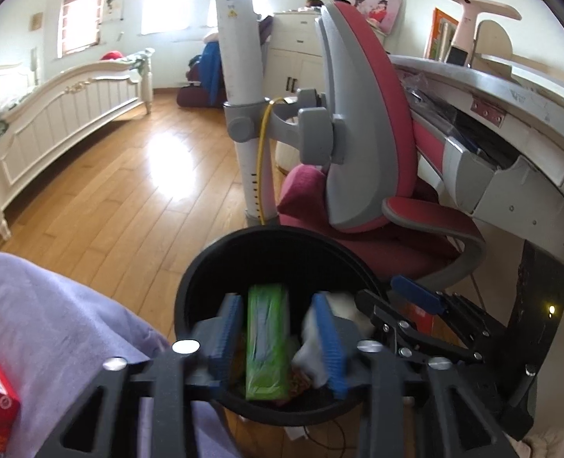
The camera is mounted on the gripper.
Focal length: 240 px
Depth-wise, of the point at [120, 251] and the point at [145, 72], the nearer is the point at [120, 251].
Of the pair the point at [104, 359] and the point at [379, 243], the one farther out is the point at [379, 243].
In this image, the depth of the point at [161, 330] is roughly 0.610 meters.
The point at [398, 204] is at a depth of 0.285 meters.
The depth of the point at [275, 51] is 1.736 meters.
